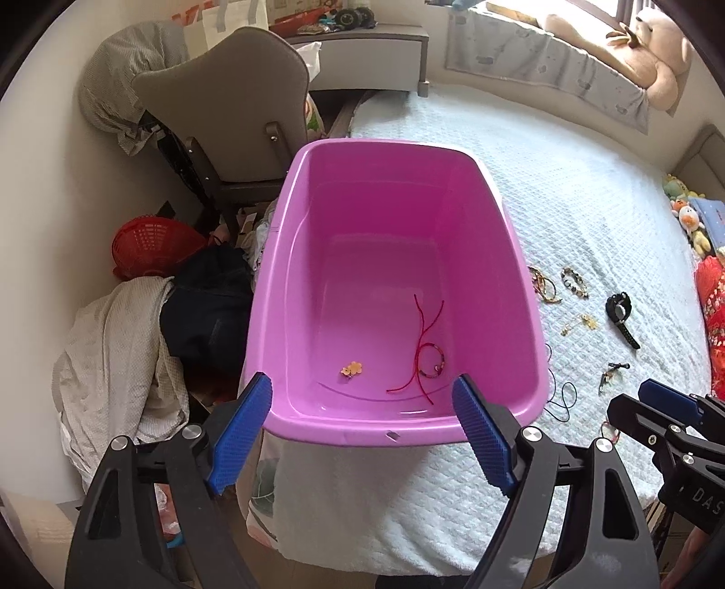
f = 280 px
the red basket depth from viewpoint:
64.3 cm.
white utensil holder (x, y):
No white utensil holder in this image.
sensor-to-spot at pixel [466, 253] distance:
37.1 cm.
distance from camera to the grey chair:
47.1 cm.
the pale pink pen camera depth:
Not in frame.
